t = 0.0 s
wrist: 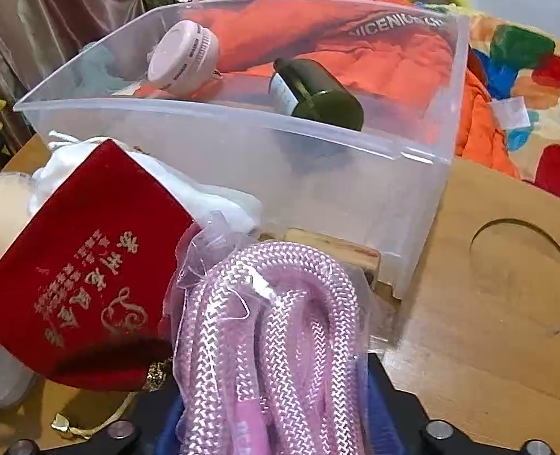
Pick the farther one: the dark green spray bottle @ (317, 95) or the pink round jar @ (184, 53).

The pink round jar

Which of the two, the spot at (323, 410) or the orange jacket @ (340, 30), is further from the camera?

The orange jacket @ (340, 30)

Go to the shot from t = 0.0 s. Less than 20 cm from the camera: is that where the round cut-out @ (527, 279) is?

Yes

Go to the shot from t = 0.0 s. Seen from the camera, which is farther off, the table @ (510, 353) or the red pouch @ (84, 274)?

The table

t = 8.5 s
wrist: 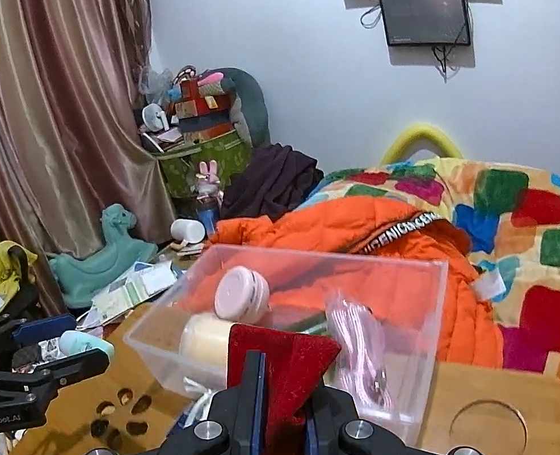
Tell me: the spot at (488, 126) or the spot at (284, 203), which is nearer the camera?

The spot at (284, 203)

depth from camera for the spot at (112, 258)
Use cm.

Roughly 177.0 cm

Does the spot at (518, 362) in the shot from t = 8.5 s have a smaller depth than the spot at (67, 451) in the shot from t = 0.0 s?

No

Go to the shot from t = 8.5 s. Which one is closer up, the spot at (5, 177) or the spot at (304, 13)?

The spot at (5, 177)

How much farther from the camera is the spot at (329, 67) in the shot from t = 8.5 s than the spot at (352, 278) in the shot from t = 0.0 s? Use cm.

156.9 cm

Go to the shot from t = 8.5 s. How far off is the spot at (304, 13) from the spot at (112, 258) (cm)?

Roughly 166.5 cm

